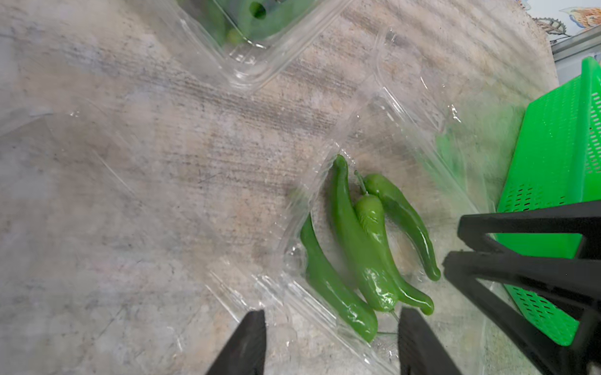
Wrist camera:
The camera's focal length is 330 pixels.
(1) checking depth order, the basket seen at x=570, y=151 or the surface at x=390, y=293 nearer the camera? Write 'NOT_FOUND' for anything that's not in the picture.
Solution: Going with the surface at x=390, y=293.
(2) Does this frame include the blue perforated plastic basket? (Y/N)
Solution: N
